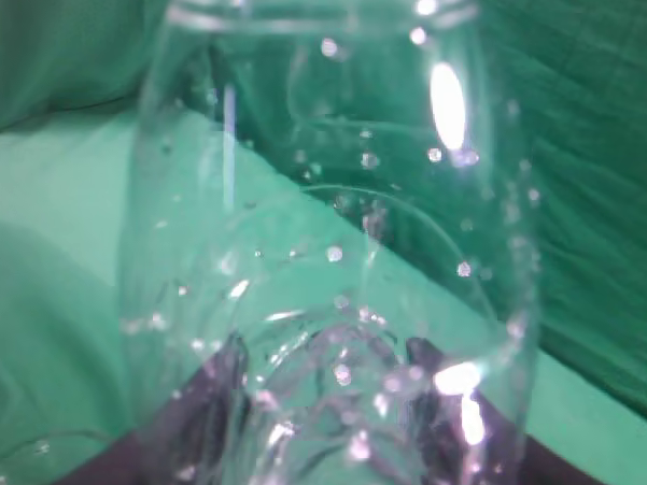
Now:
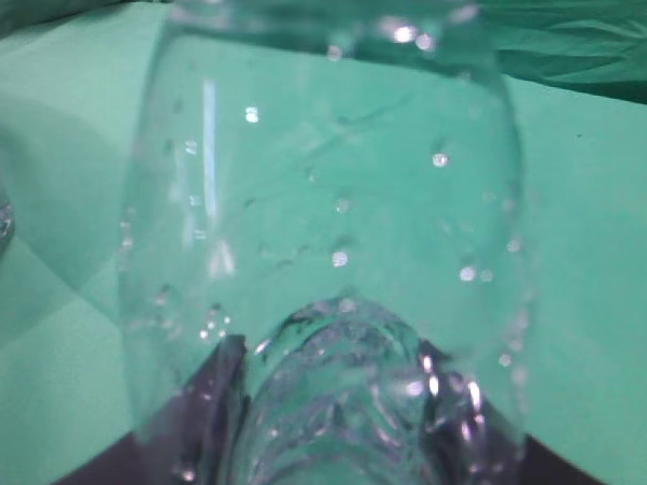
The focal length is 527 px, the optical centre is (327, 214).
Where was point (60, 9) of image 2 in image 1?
[104, 99]
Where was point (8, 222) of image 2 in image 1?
out of view
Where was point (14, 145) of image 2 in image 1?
[86, 367]
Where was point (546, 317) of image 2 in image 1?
out of view
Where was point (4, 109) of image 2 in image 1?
[62, 283]
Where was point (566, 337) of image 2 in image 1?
out of view
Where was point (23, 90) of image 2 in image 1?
[78, 249]
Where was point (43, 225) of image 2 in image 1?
out of view
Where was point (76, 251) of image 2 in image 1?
out of view
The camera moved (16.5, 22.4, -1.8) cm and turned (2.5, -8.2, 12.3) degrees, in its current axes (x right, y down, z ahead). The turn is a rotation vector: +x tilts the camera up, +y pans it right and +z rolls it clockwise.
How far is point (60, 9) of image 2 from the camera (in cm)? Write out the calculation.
In image 1: (104, 99)
Lens distortion: small
Corrected for the turn = (104, 99) rotated by (-2.5, 8.2, -12.3) degrees = (173, 167)
Disparity in y = 167 − 9 = 158 px
Pixels from centre = 167 − 214 = -47 px
Depth = (focal length × move down − pixels from centre × move ahead) / disparity = (527 × 22.4 − (-47) × (-1.8)) / 158 = (11804.8 − 84.6) / 158 = 11720.2 / 158 = 74.2 cm
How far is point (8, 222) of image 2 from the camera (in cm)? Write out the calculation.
In image 1: out of view, so can't triangulate
Estimated depth ≈ 32.6 cm
